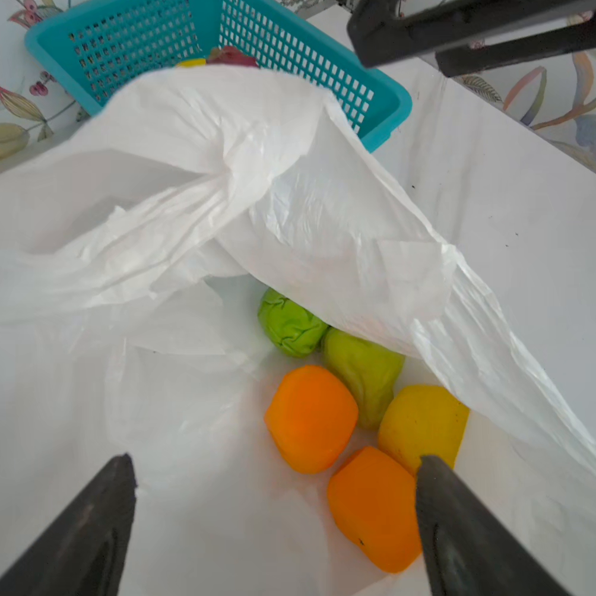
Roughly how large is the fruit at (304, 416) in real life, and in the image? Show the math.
Real size ≈ 6.5 cm
Opposite edges: (272, 400), (349, 439)
Size in the image = √((349 - 272)² + (439 - 400)²) = 86 px
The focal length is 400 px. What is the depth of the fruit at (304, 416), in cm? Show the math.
Depth = focal length · real size / size in the image = 400 · 6.5 / 86 = 30.2 cm
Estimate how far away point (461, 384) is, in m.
0.185
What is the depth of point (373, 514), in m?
0.271
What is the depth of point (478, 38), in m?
0.106
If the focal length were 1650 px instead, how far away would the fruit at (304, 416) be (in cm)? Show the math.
Depth = focal length · real size / size in the image = 1650 · 6.5 / 86 = 124.7 cm
